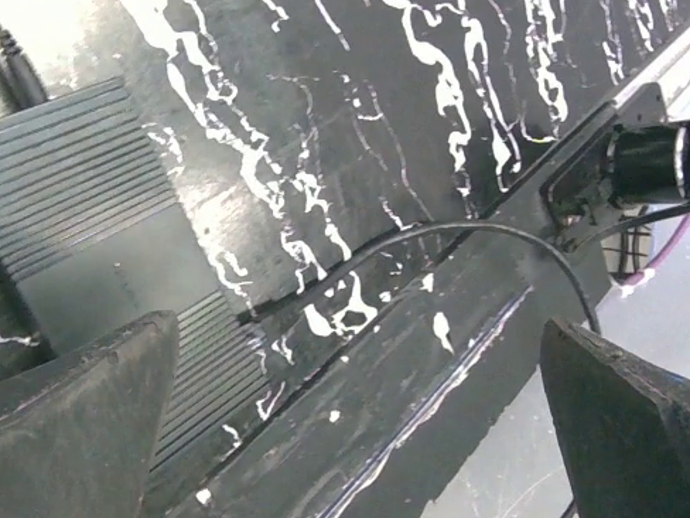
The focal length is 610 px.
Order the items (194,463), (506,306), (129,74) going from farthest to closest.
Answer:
(506,306) > (194,463) > (129,74)

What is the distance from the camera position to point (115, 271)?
0.224 metres

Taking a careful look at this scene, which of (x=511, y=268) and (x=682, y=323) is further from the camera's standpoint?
(x=682, y=323)

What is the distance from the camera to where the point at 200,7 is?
0.268m

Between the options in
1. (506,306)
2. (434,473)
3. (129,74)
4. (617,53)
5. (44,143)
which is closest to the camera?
(44,143)

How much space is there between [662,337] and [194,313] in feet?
1.563

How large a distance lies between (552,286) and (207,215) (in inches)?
10.80

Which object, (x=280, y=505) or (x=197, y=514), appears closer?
(x=197, y=514)

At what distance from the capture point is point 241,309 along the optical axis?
0.286m

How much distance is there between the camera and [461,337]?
38.5 cm

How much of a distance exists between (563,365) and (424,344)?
0.777 feet

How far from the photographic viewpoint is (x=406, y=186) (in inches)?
13.75

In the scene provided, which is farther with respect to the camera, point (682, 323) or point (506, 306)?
point (682, 323)

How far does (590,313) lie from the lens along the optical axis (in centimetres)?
44.9

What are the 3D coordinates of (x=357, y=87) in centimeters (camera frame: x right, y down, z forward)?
(0.7, -9.1, 32.3)

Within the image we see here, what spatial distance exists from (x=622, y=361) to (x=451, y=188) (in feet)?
0.899

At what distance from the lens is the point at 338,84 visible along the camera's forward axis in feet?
1.038

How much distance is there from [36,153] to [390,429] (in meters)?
0.235

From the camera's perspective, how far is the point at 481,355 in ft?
1.288

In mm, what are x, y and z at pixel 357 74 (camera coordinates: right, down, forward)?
(7, -98, 323)

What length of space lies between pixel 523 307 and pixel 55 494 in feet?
1.211

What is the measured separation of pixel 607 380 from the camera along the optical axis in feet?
0.352

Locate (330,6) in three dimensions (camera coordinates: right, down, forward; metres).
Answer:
(-0.007, -0.129, 0.311)
